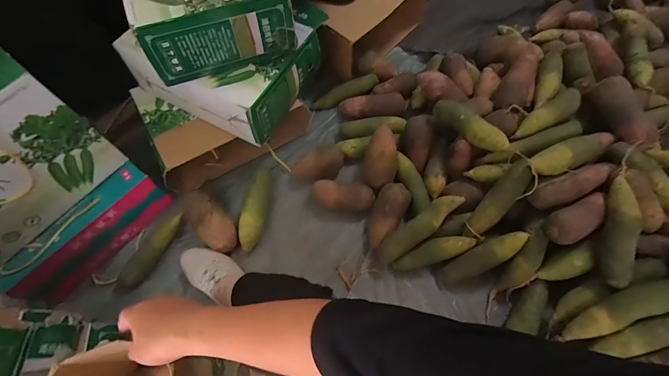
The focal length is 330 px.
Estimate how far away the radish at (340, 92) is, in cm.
97.4
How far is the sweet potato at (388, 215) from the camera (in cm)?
77.8
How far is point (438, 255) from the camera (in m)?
0.725
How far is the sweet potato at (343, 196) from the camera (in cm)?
80.7
